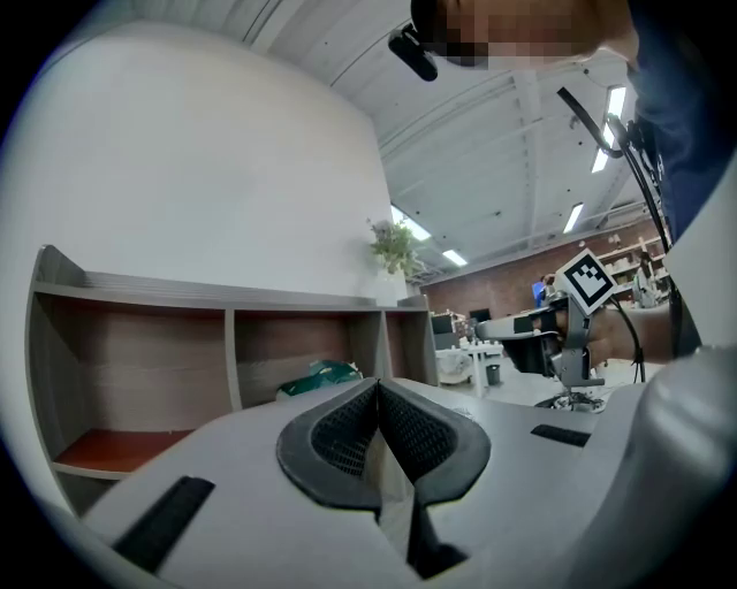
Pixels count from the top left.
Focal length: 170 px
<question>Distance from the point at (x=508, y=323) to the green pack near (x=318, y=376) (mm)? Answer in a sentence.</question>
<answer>They're about 308 mm apart.</answer>
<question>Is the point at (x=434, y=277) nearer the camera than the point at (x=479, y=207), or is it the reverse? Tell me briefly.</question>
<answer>The point at (x=479, y=207), I think.</answer>
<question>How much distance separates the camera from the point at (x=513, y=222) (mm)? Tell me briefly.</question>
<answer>2977 mm or so.</answer>
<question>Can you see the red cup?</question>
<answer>no</answer>
